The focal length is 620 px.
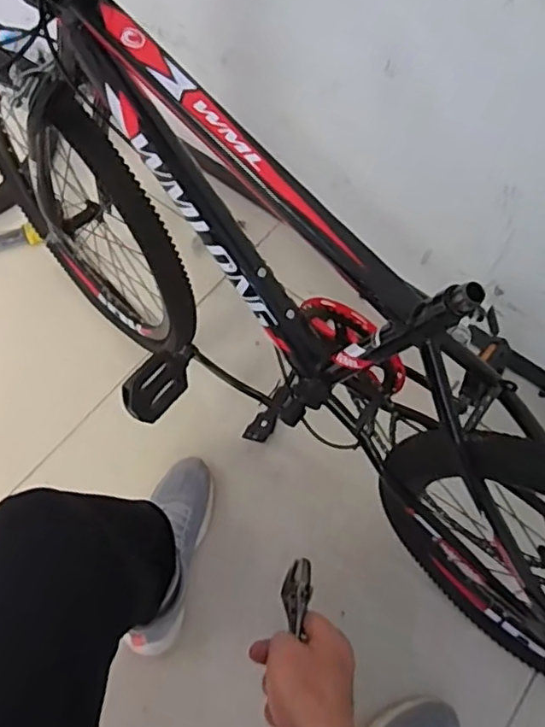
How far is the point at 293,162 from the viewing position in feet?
3.454

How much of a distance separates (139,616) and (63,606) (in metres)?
0.220

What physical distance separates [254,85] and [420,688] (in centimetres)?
96.6

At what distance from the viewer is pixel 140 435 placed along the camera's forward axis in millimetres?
1066

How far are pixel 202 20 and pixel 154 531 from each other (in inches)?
31.42

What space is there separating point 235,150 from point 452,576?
0.723 metres

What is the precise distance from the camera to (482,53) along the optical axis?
697mm

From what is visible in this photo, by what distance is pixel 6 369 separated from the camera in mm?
1210

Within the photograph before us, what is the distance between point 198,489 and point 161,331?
258 mm

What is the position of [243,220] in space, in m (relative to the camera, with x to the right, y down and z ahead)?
(-0.060, -0.299, 1.260)

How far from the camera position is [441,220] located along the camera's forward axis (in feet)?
3.162

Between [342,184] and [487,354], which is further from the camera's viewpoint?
[342,184]

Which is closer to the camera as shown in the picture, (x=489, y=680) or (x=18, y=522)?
(x=18, y=522)

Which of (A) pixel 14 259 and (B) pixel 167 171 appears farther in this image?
(A) pixel 14 259

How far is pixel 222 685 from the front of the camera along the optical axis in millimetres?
937

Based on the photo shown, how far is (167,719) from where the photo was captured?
92.3 cm

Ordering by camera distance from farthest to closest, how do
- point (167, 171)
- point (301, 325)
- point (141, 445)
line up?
1. point (141, 445)
2. point (301, 325)
3. point (167, 171)

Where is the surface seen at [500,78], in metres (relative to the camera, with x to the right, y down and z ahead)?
(0.269, -0.338, 0.711)

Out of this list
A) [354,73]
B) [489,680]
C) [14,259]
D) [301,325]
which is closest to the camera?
[301,325]

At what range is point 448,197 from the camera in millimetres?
920

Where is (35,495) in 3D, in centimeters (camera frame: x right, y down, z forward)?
(-21.6, 11.8, 56.7)

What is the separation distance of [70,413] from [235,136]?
2.502 feet

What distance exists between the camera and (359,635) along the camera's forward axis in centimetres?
97.0
